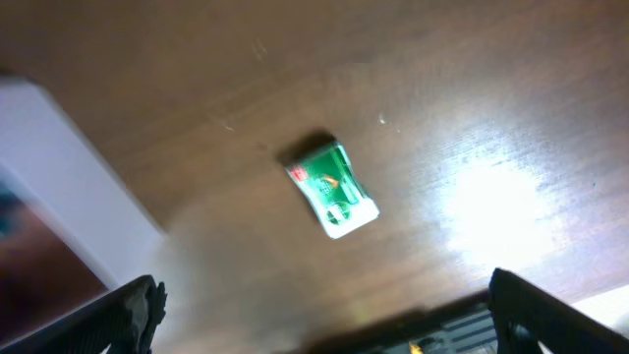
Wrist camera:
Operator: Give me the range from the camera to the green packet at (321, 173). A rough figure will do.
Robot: 30 cm
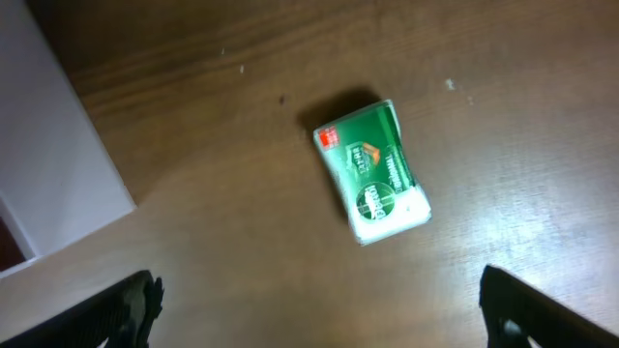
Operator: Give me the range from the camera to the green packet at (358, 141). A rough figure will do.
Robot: 21 cm
